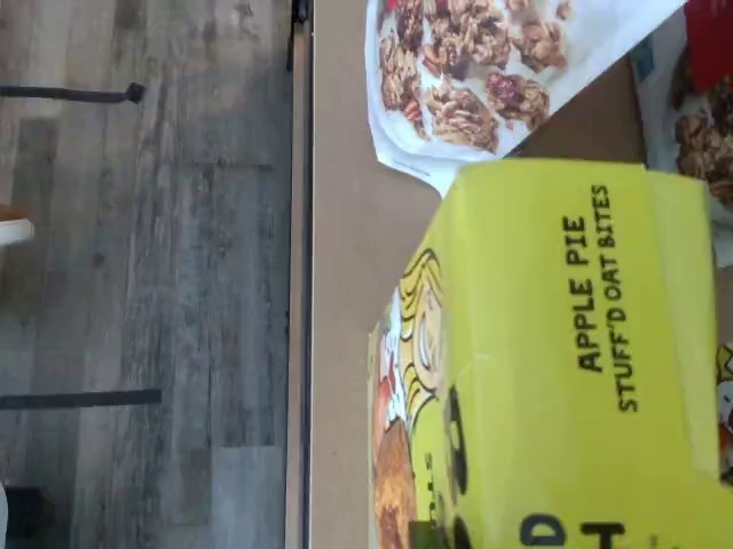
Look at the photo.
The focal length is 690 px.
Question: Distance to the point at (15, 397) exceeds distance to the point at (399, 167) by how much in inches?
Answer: Around 25.0 inches

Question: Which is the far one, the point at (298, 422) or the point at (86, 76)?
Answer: The point at (86, 76)

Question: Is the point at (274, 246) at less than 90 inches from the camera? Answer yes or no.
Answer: Yes

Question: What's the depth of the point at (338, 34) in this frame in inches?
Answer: Around 12.1 inches

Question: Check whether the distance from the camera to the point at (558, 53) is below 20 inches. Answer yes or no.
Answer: Yes

